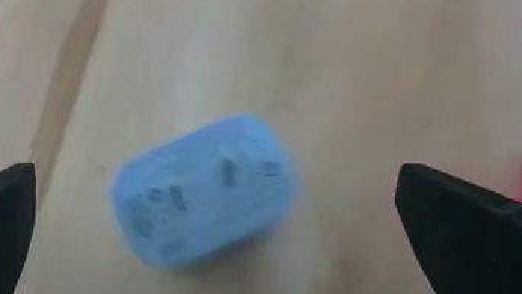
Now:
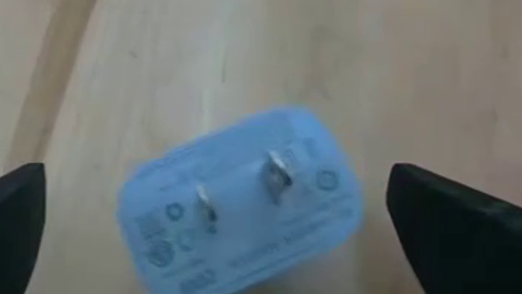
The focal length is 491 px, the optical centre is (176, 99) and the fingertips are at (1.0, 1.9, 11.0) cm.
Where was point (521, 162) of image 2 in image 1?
[454, 152]
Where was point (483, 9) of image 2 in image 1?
[423, 30]
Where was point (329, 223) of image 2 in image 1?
[272, 201]
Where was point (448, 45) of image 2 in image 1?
[393, 60]
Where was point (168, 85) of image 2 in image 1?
[158, 96]
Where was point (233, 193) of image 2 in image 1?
[199, 180]
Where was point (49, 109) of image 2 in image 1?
[61, 120]
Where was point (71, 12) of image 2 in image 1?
[78, 40]
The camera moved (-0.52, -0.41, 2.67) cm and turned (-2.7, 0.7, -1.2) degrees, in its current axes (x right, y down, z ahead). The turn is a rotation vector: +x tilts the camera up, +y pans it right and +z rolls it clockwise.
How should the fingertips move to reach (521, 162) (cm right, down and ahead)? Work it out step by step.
Match in image 1: (454, 152)
Lens distortion: small
Without the rotation = (454, 152) rotated by (2.7, -0.7, 1.2) degrees = (444, 134)
Shift in x = 444 − 521 = -77 px
Pixels from centre = 444 − 176 = 268 px
Depth = (focal length × move right − pixels from centre × move ahead) / shift = (491 × (-0.52) − 268 × 2.67) / (-77) = (-255.32 − 715.56) / (-77) = -970.88 / (-77) = 12.6 cm
Right of the camera = (x − centre x) × depth / focal length = (521 − 176) × 12.6 / 491 = 8.9 cm
Down from the camera = (y − centre y) × depth / focal length = (162 − 99) × 12.6 / 491 = 1.6 cm
From the fingertips = (right, down, depth) − fingertips = (8.9, 1.6, 12.6) − (1.0, 1.9, 11.0) = (7.9, -0.3, 1.6) cm
Between the fingers? no
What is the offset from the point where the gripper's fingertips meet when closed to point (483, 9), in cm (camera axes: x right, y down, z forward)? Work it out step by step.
Match in image 1: (423, 30)
Lens distortion: small
Without the rotation = (423, 30) rotated by (2.7, -0.7, 1.2) degrees = (419, 12)
Shift in x = 419 − 483 = -64 px
Pixels from centre = 419 − 176 = 243 px
Depth = (focal length × move right − pixels from centre × move ahead) / shift = (491 × (-0.52) − 243 × 2.67) / (-64) = (-255.32 − 648.81) / (-64) = -904.13 / (-64) = 14.1 cm
Right of the camera = (x − centre x) × depth / focal length = (483 − 176) × 14.1 / 491 = 8.8 cm
Down from the camera = (y − centre y) × depth / focal length = (9 − 99) × 14.1 / 491 = -2.6 cm
From the fingertips = (right, down, depth) − fingertips = (8.8, -2.6, 14.1) − (1.0, 1.9, 11.0) = (7.8, -4.5, 3.1) cm
Between the fingers? no
